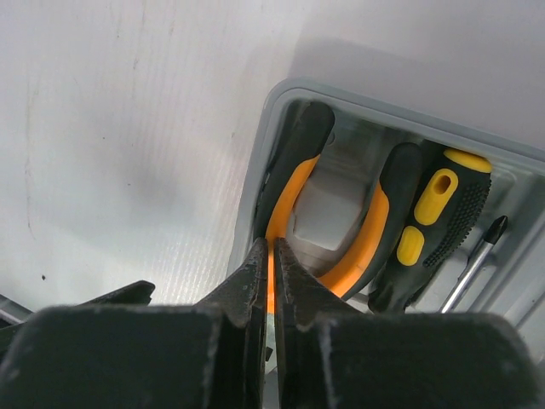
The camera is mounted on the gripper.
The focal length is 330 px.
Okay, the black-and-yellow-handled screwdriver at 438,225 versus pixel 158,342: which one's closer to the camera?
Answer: It looks like pixel 158,342 is nearer.
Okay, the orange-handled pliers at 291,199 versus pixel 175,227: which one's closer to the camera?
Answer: It looks like the orange-handled pliers at 291,199 is nearer.
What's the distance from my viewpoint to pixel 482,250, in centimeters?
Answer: About 15 cm from the camera.
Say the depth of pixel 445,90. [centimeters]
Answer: About 13 cm.
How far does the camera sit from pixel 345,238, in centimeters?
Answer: The camera is 15 cm from pixel 345,238.
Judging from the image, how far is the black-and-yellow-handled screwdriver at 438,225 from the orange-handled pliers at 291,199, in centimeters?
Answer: Best guess: 6 cm.
